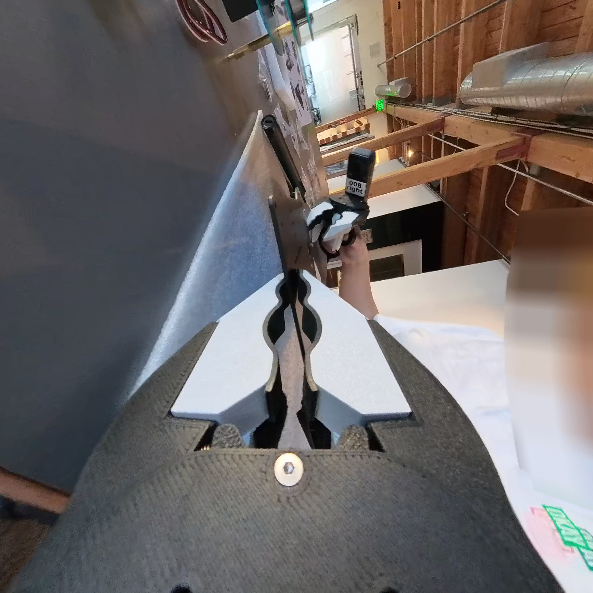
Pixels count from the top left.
From the lens, point 489,219 is about 4.04 meters away.
The distance between the lens and point 340,236 is 0.43 meters.
The range from the camera to point 471,195 is 4.80 meters.
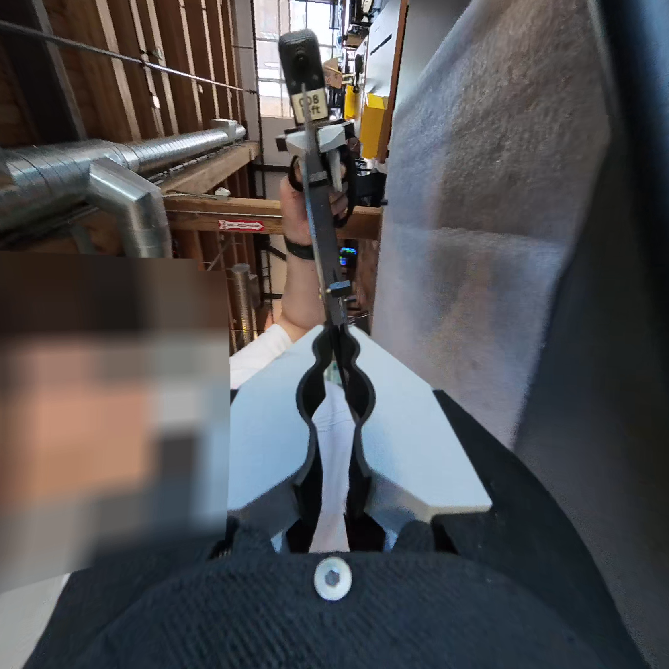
From the lens, point 511,510 is about 0.06 meters away.
The distance between the lens and point 183,217 is 3.35 meters.
The range from the camera to point 388,276 is 0.35 meters.
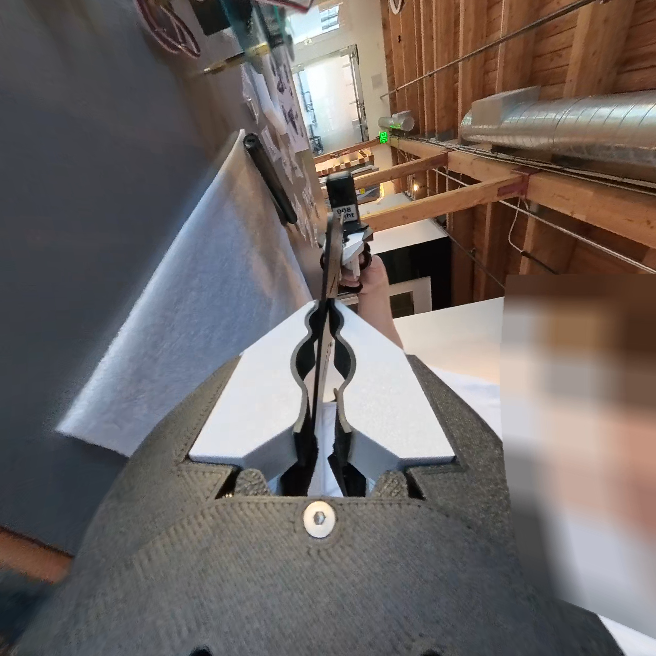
From the lens, point 554,28 is about 2.68 meters away.
The distance between the lens and point 123,254 is 0.11 meters.
The range from the camera to point 610,143 is 1.66 meters.
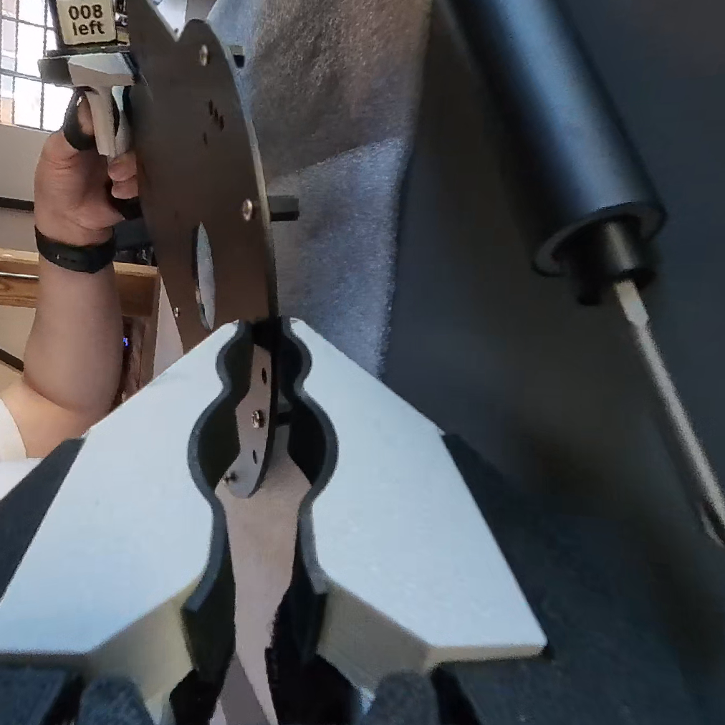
From the lens, point 181,21 is about 1.99 meters away.
The distance between the lens and point 469,679 is 0.06 meters.
The range from the camera to point 142,256 is 2.99 meters.
